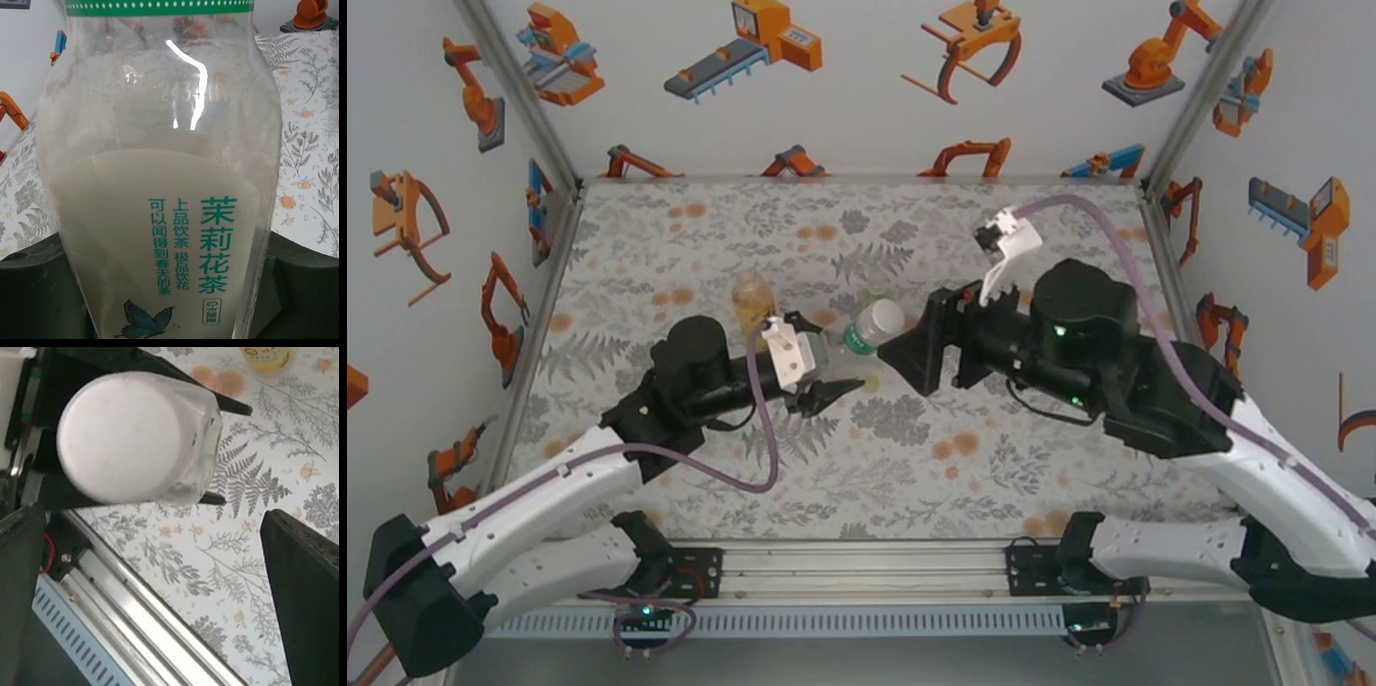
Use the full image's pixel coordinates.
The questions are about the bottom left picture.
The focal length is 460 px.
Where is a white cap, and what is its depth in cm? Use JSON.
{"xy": [126, 438], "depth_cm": 13.5}
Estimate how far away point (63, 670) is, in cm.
56.3
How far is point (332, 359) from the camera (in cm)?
54.4
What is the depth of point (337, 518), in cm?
48.6
